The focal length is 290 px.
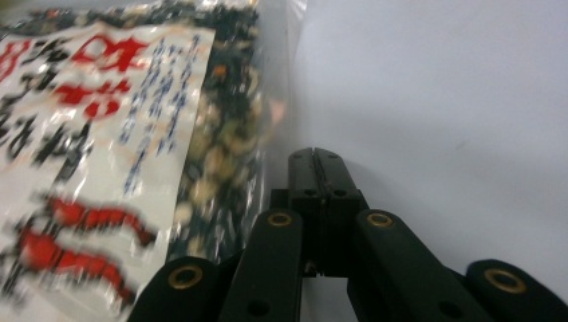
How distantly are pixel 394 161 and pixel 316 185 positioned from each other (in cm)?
4.6

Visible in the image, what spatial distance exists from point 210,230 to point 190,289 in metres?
0.035

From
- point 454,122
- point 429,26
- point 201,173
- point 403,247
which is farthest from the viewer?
point 429,26

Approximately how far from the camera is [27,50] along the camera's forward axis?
153mm

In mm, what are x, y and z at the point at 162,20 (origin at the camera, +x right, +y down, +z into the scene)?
(-62, -72, 150)

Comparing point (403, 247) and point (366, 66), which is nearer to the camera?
point (403, 247)

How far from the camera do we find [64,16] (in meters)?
0.161

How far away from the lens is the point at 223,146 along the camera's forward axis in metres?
0.103

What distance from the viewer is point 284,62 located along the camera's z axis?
0.435 feet

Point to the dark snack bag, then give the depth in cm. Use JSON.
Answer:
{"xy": [126, 134], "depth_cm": 10.6}

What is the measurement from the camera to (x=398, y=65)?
13.2 centimetres

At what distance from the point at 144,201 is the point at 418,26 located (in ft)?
0.471

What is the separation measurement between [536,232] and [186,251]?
0.380ft

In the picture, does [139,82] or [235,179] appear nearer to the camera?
[235,179]

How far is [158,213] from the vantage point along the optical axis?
0.089 m

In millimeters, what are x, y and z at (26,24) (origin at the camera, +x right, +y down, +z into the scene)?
(-145, -76, 163)

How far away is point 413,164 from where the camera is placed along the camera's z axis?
0.113 meters

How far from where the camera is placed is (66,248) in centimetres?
10.7
